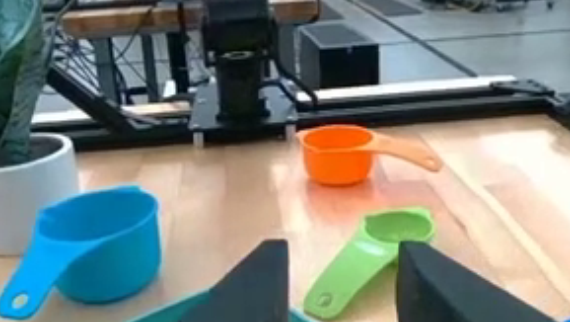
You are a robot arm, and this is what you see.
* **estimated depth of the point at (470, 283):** 9 cm
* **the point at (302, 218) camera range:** 55 cm
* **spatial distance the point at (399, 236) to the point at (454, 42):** 454 cm
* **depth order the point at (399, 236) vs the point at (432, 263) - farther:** The point at (399, 236)
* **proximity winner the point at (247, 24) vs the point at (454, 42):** The point at (247, 24)
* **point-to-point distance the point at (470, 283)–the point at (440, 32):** 522 cm
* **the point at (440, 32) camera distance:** 506 cm
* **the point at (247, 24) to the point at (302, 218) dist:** 27 cm
